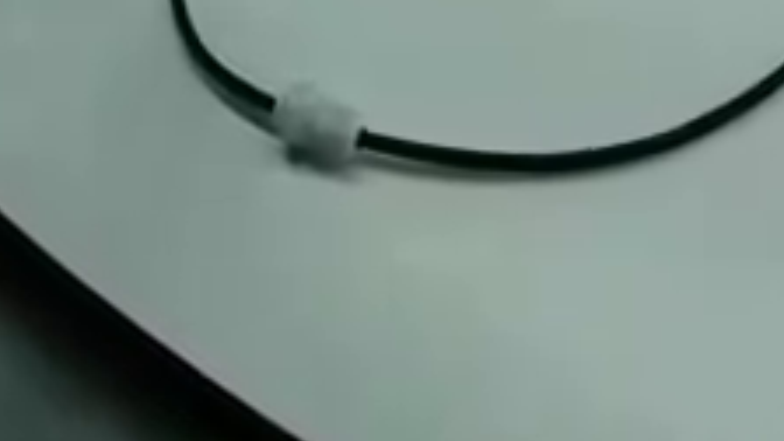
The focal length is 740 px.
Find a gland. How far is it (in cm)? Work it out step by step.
Position in the image: (313, 120)
Edge pixels: (273, 107), (356, 153)
Size in the image = √((356 − 273)² + (153 − 107)²) = 95 px
Actual size ≈ 3.4 cm
Depth = focal length × actual size / size in the image = 740 × 3.4 / 95 = 26.5 cm
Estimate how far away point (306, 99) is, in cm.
25.4
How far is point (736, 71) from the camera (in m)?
0.276
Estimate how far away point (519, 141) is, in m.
0.264
